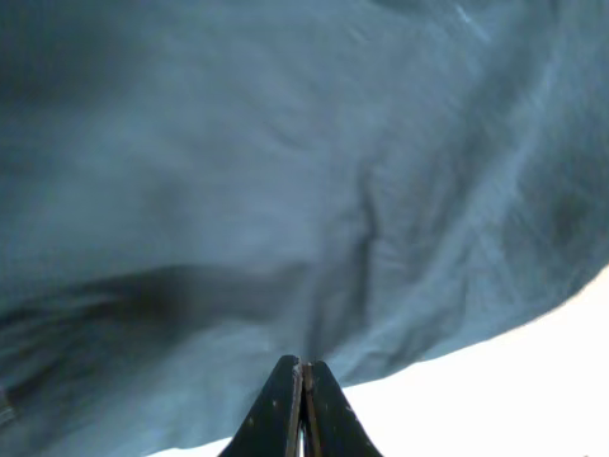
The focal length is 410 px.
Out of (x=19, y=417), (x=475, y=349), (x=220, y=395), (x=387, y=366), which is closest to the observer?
(x=19, y=417)

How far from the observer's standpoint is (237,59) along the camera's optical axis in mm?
166

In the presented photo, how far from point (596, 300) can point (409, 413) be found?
23.5 cm

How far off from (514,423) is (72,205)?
0.412 meters

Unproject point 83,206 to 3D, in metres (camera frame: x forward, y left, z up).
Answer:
(0.155, 0.084, 0.008)

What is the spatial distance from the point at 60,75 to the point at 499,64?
22.1 cm

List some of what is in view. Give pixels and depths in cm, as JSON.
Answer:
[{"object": "fabric", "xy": [277, 165], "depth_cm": 18.8}]

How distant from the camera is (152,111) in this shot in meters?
0.157

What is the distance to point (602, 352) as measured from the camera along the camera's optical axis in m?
0.434

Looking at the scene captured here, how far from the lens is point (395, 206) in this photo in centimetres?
22.8

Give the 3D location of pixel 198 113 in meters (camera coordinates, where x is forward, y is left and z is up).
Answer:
(0.165, 0.042, 0.046)

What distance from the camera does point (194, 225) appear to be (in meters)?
0.179

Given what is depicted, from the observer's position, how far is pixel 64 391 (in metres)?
0.164

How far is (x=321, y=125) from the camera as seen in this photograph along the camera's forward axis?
19.2 centimetres

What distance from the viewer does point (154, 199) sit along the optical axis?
16.8 cm

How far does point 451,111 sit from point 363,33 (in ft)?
0.231

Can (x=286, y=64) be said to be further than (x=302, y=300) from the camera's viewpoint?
No

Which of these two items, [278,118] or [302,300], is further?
[302,300]
